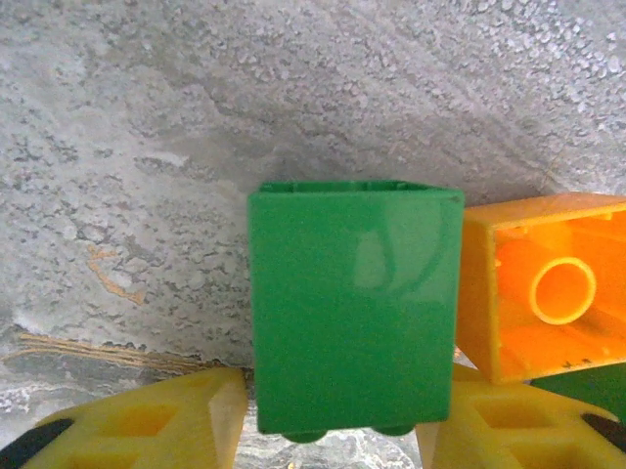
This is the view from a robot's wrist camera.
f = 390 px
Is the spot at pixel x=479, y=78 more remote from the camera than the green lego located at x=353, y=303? yes
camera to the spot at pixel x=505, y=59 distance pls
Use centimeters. 8.4 centimeters
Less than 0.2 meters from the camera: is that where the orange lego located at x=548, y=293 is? yes
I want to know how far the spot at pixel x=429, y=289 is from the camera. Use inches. 2.3 inches
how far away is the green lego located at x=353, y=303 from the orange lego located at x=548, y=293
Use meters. 0.044 meters
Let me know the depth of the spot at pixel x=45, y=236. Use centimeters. 8.2 centimeters
